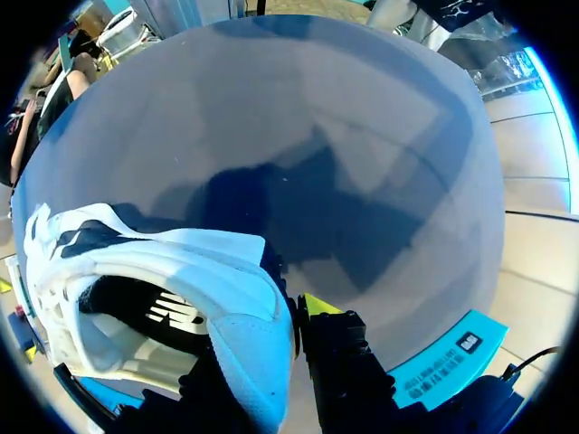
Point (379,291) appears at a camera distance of 21.6 cm.
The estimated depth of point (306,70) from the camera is 18.0 cm.
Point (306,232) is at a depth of 19.6 cm.
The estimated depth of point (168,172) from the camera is 17.1 cm.
